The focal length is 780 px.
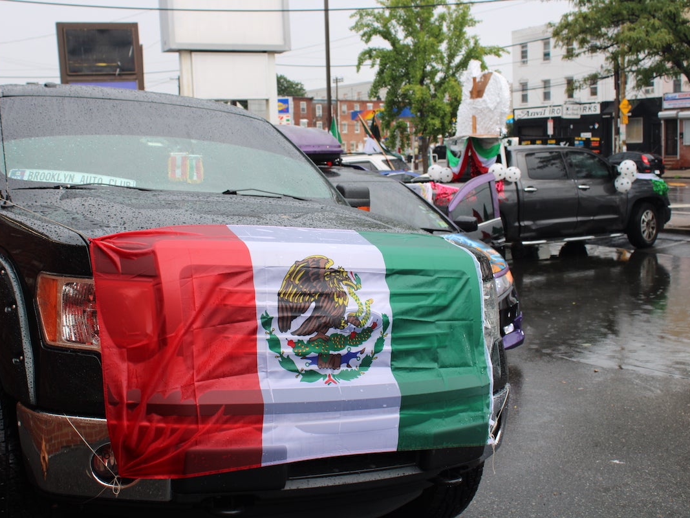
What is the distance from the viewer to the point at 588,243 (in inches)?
606

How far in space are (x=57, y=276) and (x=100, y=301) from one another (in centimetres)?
21

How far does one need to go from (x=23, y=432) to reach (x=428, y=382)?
4.35ft

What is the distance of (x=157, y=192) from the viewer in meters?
3.56

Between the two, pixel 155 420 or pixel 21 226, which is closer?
pixel 155 420

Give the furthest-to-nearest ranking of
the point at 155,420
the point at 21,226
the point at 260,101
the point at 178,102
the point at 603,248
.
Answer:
the point at 260,101 → the point at 603,248 → the point at 178,102 → the point at 21,226 → the point at 155,420

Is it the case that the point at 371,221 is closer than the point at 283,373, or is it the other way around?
the point at 283,373

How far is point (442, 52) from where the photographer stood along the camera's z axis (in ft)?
111

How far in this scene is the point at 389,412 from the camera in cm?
257

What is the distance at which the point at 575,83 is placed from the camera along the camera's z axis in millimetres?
18087

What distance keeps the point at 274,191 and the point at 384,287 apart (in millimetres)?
1503

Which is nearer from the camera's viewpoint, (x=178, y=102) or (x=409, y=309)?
(x=409, y=309)

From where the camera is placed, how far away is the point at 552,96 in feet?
188

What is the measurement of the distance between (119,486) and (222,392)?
0.42 metres

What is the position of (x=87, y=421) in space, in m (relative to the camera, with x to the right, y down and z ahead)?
(-0.78, 0.49, 2.33)

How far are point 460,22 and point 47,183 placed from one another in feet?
105

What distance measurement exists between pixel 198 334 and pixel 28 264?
0.69 m

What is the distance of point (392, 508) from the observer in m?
3.00

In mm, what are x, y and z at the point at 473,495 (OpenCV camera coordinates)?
(582, 1067, 3539)

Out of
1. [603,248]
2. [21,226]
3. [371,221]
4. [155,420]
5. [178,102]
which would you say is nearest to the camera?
[155,420]

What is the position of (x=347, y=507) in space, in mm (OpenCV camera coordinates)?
(9, 880, 2760)

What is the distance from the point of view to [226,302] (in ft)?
7.90

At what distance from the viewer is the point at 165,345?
232 centimetres
